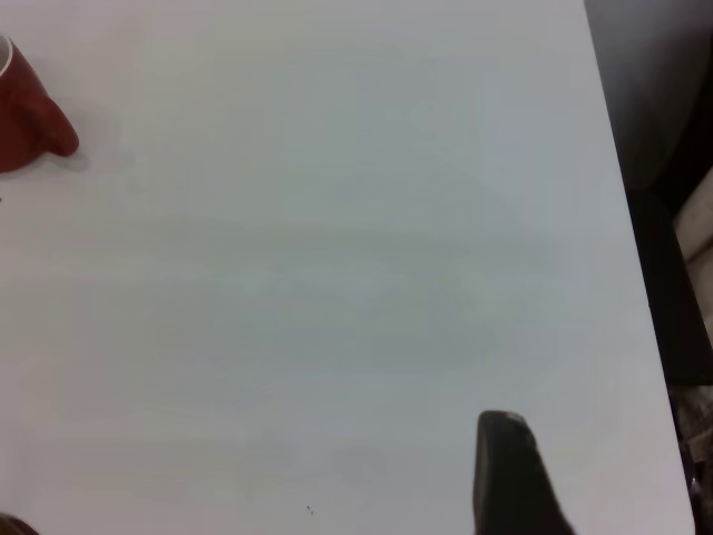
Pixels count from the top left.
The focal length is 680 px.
Need to know if the surface at (700,261) is further from the camera than the surface at (294,444).
Yes.
what is distance of the surface at (479,420) to the camera
Answer in inches.
18.8
Need depth of the surface at (567,390) from the camera. Answer in inches.
19.4
Which is further off, the surface at (208,437) or the surface at (230,114)?
surface at (230,114)
From the camera, how far is the surface at (667,84), in inches?
44.1
If you stretched a string from the surface at (230,114) straight to the surface at (294,444), how long would it be, in inches?
11.9
